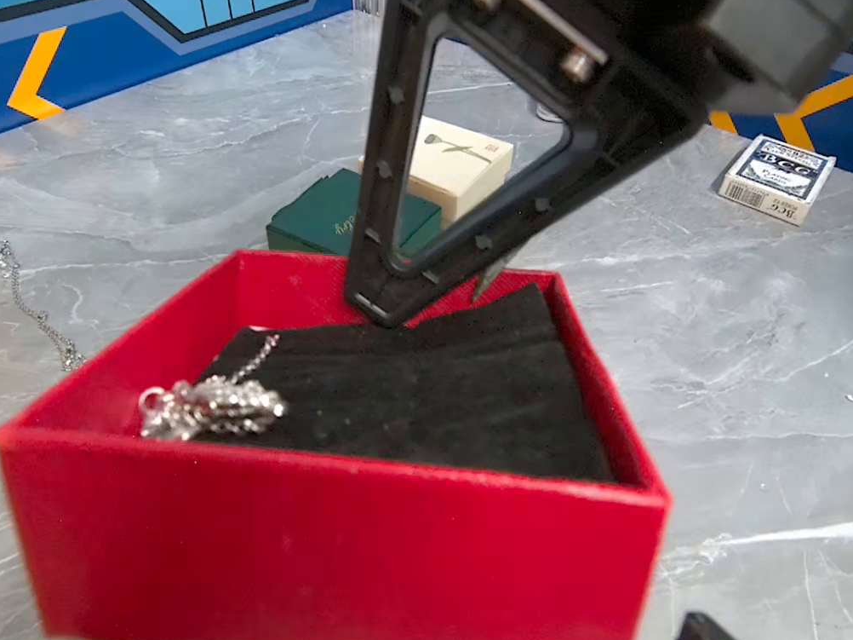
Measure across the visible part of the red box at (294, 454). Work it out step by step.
True size ≈ 7.9 cm
Opposite edges: (13, 421), (669, 498)
Apparent size = √((669 - 13)² + (498 - 421)²) = 661 px
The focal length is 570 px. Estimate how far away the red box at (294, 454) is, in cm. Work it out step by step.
Depth = focal length · true size / apparent size = 570 · 7.9 / 661 = 6.8 cm
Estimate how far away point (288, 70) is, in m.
0.635
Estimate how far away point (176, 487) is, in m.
0.069
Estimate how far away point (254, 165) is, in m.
0.494
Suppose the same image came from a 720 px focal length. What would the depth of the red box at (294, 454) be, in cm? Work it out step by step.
Depth = focal length · true size / apparent size = 720 · 7.9 / 661 = 8.6 cm
